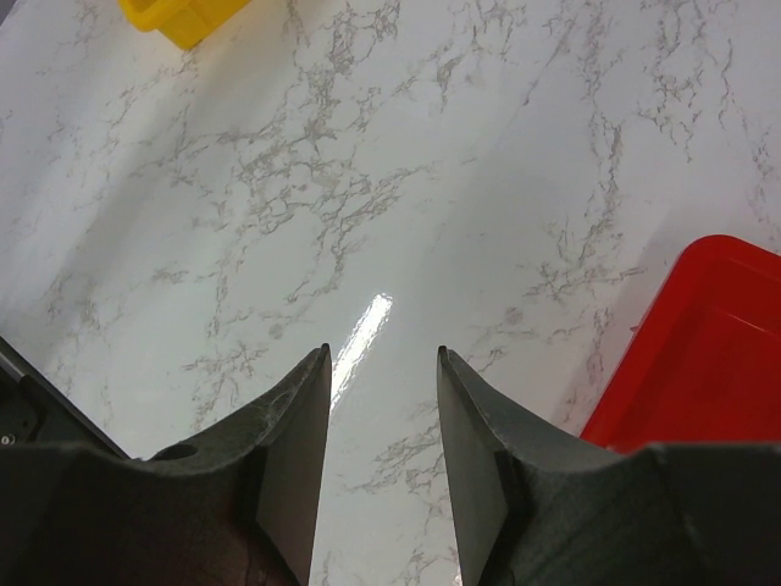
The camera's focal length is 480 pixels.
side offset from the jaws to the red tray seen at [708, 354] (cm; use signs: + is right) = +21.6
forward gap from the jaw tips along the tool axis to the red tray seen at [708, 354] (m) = 0.091
